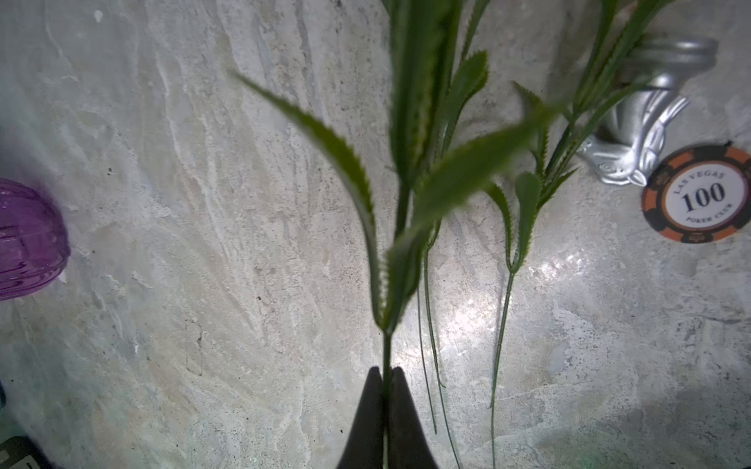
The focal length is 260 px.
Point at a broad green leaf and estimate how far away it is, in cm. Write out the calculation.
Location: (528, 181)
Edges: (525, 258), (529, 173)
Span in pixels = √((529 - 525)² + (258 - 173)²) = 85 px
Physical span ≈ 4.3 cm
Depth = focal length × physical span / span in pixels = 260 × 4.3 / 85 = 13.2 cm
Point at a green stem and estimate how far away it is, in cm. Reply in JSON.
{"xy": [442, 407], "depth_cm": 18.2}
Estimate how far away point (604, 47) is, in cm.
11.5
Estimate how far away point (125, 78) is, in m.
0.201
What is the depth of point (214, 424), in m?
0.260
